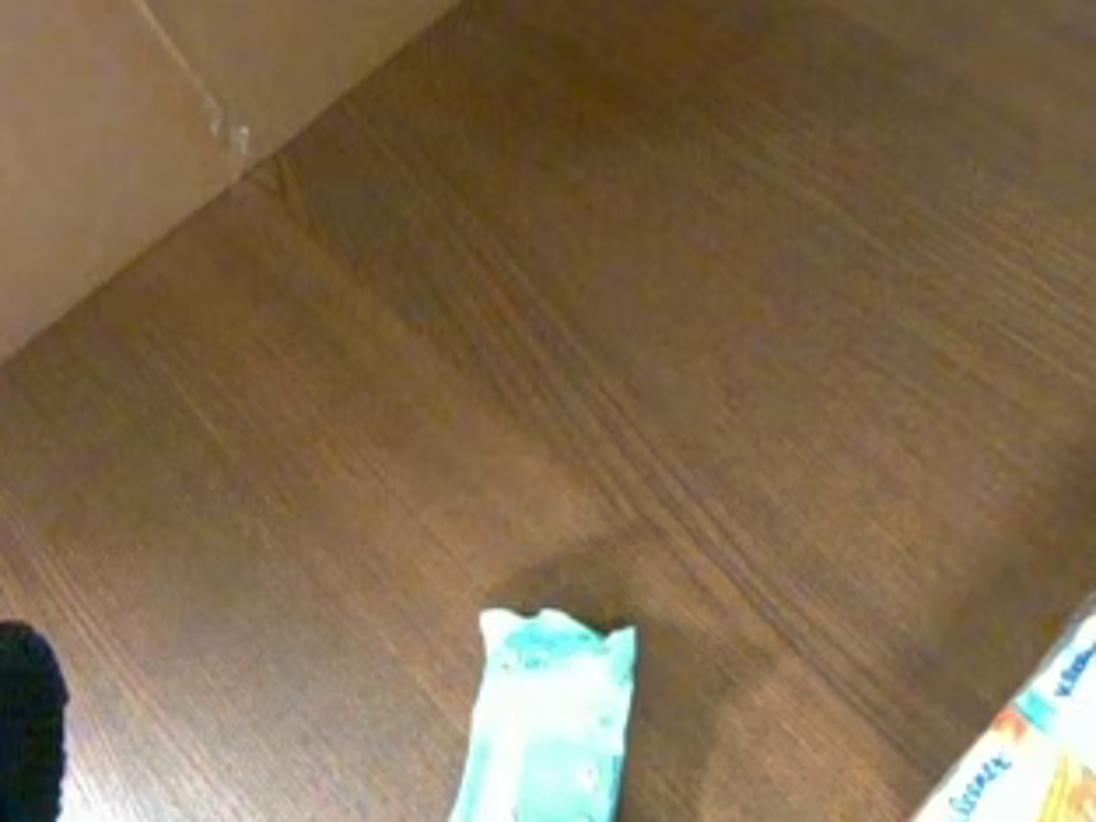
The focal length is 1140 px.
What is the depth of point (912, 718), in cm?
41.3
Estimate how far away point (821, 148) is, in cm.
56.2
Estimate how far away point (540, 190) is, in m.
0.576
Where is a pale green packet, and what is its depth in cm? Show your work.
Position in the image: (537, 799)
Edge pixels: (467, 755), (619, 780)
Size in the image = √((619 − 467)² + (780 − 755)²) = 154 px
True size ≈ 5.4 cm
Depth = focal length × true size / size in the image = 1140 × 5.4 / 154 = 40.0 cm
